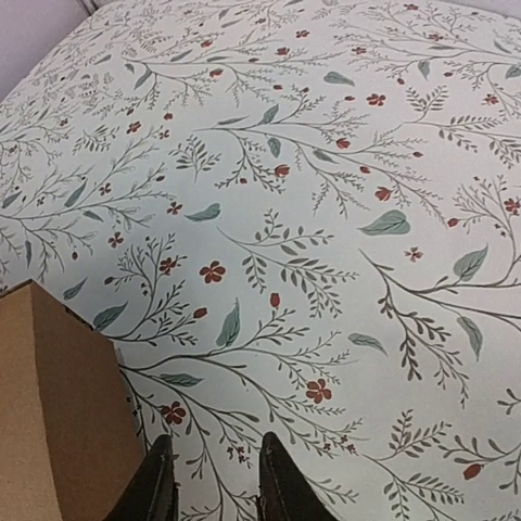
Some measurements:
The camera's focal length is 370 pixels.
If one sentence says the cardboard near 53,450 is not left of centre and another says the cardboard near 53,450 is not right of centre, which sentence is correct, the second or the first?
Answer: the second
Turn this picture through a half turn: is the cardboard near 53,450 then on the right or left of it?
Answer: right
